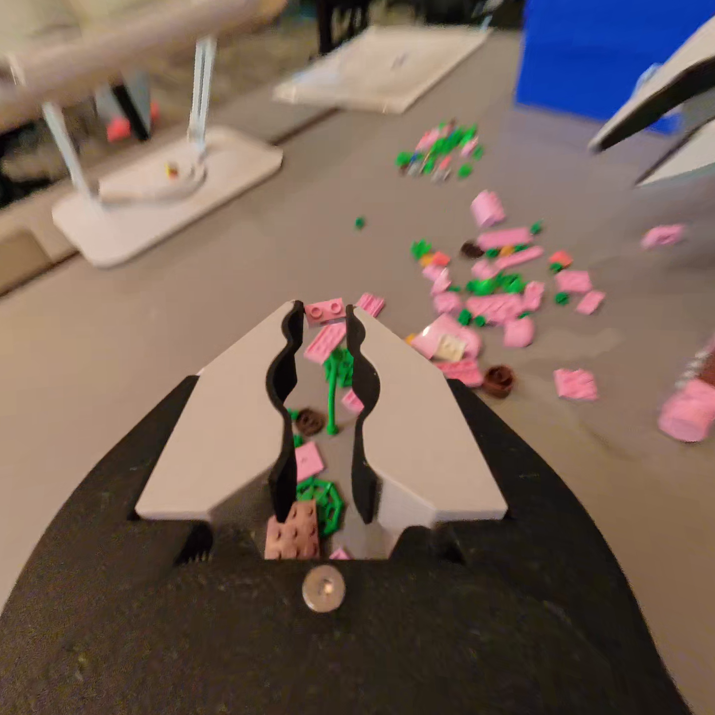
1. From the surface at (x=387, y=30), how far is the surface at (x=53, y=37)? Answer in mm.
distance from the surface at (x=387, y=30) to the surface at (x=53, y=37) is roughly 630mm
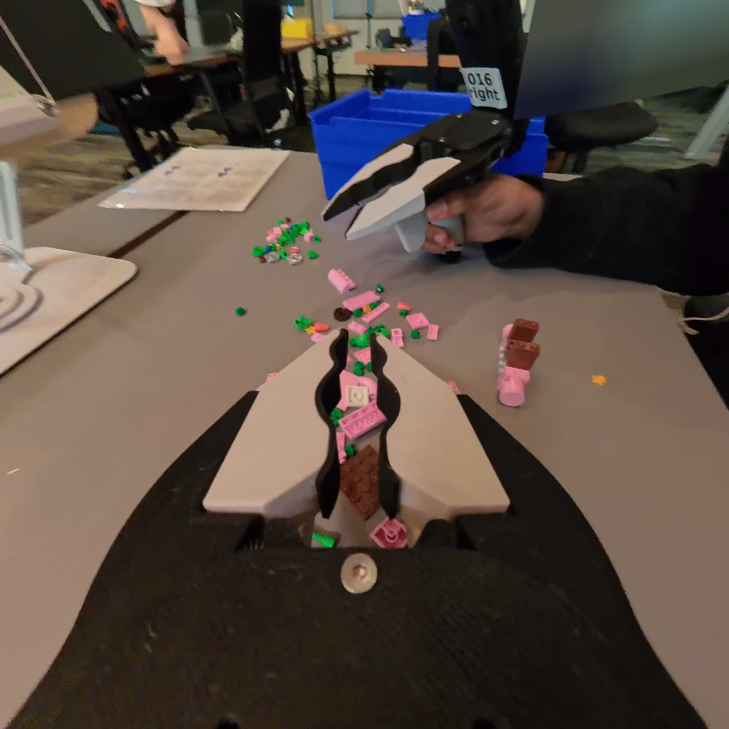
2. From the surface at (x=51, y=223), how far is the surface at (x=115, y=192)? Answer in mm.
distance from the surface at (x=51, y=223) to the surface at (x=115, y=192) is roughly 111mm
